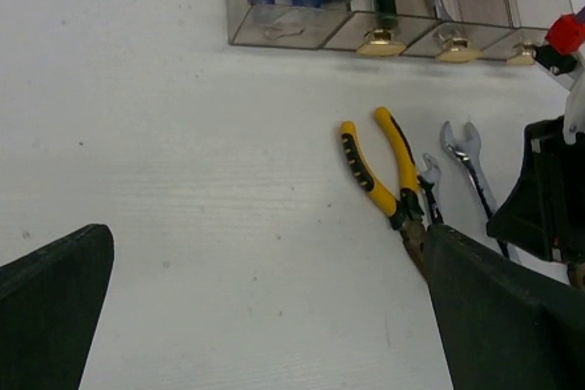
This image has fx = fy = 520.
Can you see if the pliers at (406,213) is left of the fingertips? -> No.
How deep is the wrench at (464,151) relative to the fingertips, in the gripper's pointing direction, in inches? Round it. Spell it out. -> Nine inches.
what sideways move puts the gripper in line with the wrench at (464,151), in inches? Round it. Spell it out. -> Seven inches right.
